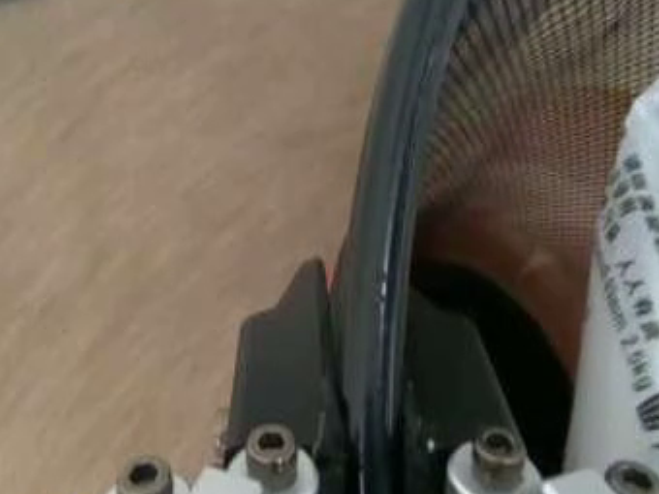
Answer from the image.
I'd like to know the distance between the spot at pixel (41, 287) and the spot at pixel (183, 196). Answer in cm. 8.8 cm
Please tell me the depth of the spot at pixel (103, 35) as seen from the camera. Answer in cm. 36.6 cm
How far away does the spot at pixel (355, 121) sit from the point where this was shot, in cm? 39.3 cm
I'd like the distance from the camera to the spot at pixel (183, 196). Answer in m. 0.368 m
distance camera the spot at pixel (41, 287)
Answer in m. 0.341 m
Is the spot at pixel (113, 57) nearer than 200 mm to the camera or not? No
